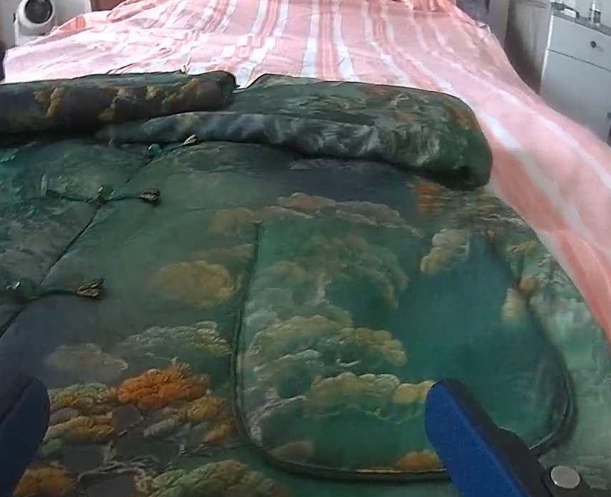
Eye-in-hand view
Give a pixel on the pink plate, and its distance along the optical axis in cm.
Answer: No pink plate visible.
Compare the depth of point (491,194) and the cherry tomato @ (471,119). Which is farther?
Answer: Cherry tomato not visible.
At which pixel can you see the jacket, and how far away, in cm?
Answer: (201,276), 19.8 centimeters
